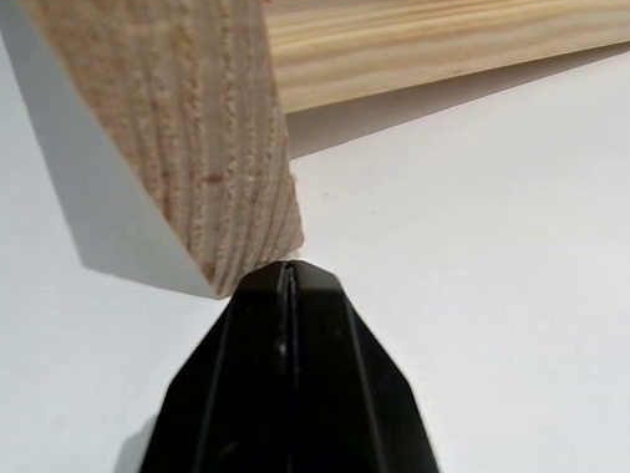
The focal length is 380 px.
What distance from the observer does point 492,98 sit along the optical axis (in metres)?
0.155

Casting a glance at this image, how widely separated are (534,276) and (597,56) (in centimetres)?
13.1

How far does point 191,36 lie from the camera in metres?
0.063

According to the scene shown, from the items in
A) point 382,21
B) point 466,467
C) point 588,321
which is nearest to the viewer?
point 466,467

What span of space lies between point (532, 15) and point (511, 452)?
0.135 meters

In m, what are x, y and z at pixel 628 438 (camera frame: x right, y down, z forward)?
(0.064, 0.041, 0.080)

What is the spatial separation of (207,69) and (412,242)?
7.2 centimetres

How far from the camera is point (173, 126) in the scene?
0.070 metres

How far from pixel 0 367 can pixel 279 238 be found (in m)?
0.074

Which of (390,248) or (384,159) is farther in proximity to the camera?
(384,159)

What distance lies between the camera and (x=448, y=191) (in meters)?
0.125

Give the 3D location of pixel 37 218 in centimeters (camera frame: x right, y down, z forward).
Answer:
(-8.7, -0.6, 11.3)

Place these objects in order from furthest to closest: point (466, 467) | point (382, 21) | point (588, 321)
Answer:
point (382, 21) → point (588, 321) → point (466, 467)

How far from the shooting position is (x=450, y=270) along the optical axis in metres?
0.105

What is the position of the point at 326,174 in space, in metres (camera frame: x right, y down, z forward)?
(0.004, -0.021, 0.128)

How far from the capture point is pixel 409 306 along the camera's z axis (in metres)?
0.098

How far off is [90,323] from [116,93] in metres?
0.059

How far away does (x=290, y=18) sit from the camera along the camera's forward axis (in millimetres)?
117

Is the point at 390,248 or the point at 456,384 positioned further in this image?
the point at 390,248

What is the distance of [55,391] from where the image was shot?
0.082 metres

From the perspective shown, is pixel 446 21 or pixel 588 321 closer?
pixel 588 321

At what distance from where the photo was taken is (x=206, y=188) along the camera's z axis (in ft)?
0.261

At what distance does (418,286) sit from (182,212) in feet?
0.207
